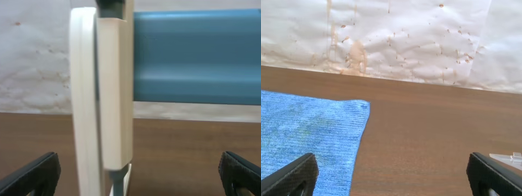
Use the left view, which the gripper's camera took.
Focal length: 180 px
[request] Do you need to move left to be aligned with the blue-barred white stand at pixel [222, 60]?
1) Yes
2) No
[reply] 2) No
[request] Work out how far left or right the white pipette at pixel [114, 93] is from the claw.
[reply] 1.9 centimetres left.
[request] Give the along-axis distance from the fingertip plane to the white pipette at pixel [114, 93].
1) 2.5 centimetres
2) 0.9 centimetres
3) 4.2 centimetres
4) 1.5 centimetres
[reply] 3) 4.2 centimetres
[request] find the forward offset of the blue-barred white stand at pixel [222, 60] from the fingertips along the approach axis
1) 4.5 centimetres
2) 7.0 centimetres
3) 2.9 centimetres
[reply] 2) 7.0 centimetres
